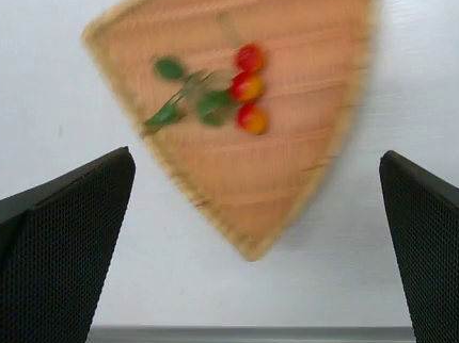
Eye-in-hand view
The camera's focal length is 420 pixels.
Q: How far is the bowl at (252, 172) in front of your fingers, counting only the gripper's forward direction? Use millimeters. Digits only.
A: 101
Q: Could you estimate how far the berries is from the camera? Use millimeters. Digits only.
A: 343
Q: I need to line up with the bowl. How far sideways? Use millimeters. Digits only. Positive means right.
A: -12
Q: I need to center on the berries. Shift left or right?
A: left
